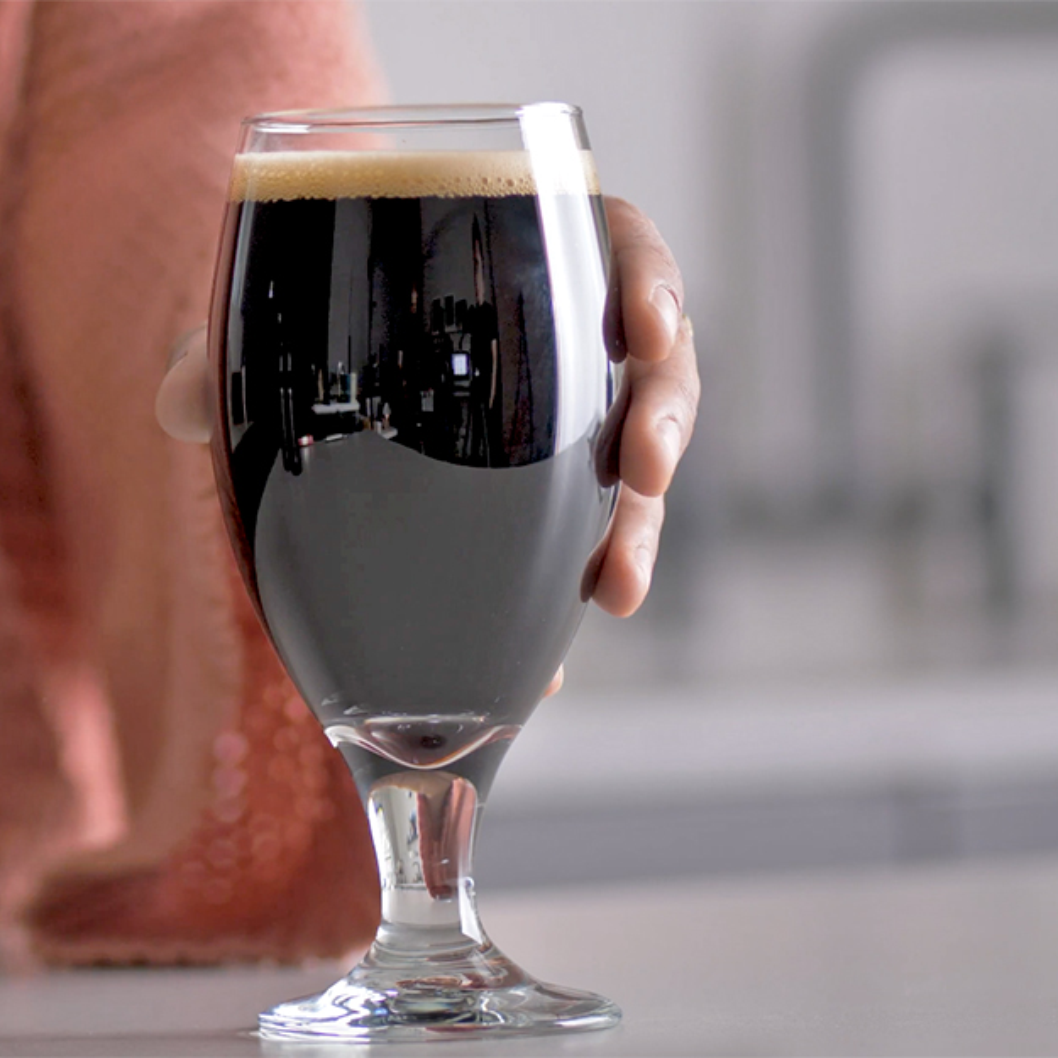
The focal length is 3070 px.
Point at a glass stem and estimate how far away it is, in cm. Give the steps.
Position in the image: (427, 860)
Opposite edges: (422, 772), (430, 955)
Size in the image = √((430 - 422)² + (955 - 772)²) = 183 px
Actual size ≈ 3.5 cm
Depth = focal length · actual size / size in the image = 3070 · 3.5 / 183 = 58.7 cm
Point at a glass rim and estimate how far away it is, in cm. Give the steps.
Position in the image: (403, 117)
Opposite edges: (242, 124), (579, 110)
Size in the image = √((579 - 242)² + (124 - 110)²) = 337 px
Actual size ≈ 6.2 cm
Depth = focal length · actual size / size in the image = 3070 · 6.2 / 337 = 56.5 cm
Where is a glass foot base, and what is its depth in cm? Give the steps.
Position in the image: (435, 1004)
Opposite edges: (258, 1018), (610, 1001)
Size in the image = √((610 - 258)² + (1018 - 1001)²) = 352 px
Actual size ≈ 6.6 cm
Depth = focal length · actual size / size in the image = 3070 · 6.6 / 352 = 57.6 cm
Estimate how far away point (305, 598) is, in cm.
58.2
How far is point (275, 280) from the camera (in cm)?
57.3
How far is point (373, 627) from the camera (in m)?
0.574
